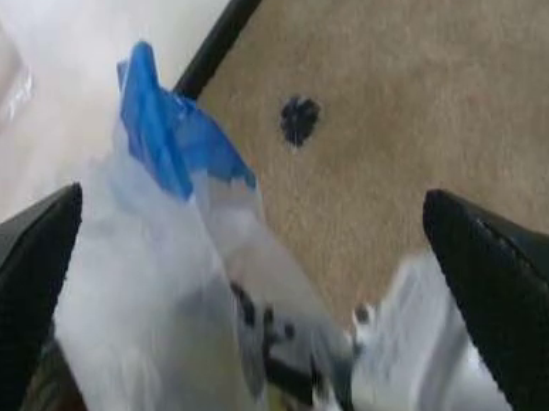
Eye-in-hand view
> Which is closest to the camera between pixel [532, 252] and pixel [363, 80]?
pixel [532, 252]
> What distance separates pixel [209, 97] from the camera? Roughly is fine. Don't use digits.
sixty-six centimetres
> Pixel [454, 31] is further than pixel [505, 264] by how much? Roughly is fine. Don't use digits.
fifty-six centimetres
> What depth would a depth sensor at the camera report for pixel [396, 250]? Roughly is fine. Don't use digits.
fifty-eight centimetres
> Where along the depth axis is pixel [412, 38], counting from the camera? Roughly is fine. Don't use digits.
sixty-six centimetres
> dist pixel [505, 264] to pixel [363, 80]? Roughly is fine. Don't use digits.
fifty-seven centimetres
